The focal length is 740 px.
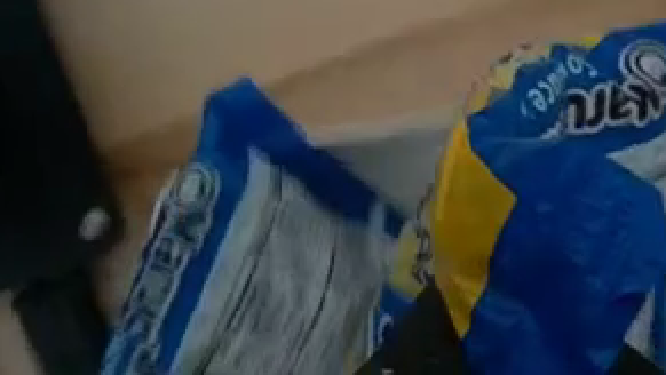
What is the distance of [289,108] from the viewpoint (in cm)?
28.7

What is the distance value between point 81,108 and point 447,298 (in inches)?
9.28

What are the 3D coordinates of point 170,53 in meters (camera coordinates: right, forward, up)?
(-0.060, 0.289, 0.051)

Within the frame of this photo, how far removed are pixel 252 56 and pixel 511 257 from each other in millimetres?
225

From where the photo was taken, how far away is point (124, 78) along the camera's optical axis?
0.289 metres

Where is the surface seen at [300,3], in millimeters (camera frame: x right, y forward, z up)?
(-12, 288, 71)

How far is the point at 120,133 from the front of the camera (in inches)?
11.37

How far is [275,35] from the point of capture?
288 mm

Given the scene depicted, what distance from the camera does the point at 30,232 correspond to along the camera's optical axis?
0.871 feet

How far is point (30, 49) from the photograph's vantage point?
0.270 meters

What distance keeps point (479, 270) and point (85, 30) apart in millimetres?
246

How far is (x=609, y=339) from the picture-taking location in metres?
0.069

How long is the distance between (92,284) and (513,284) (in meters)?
0.234

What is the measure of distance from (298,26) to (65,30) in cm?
8.7

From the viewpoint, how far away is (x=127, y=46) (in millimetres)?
289

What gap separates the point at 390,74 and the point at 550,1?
0.070 m

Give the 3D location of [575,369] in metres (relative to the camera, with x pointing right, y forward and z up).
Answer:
(0.023, 0.069, -0.018)

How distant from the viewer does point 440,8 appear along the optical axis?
0.938 feet
